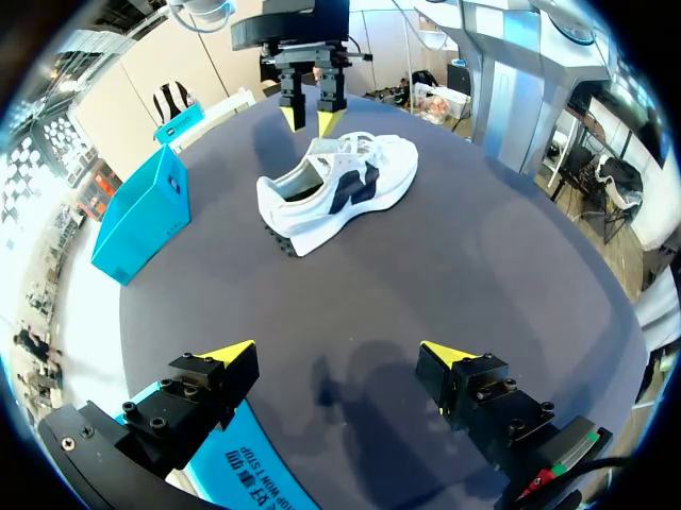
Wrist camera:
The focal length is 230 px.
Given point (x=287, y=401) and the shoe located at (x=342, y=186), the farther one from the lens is the shoe located at (x=342, y=186).
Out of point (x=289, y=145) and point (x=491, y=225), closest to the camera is point (x=491, y=225).
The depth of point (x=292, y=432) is 214 mm.
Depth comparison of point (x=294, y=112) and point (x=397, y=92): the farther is point (x=397, y=92).
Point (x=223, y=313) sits 315 mm from the camera.
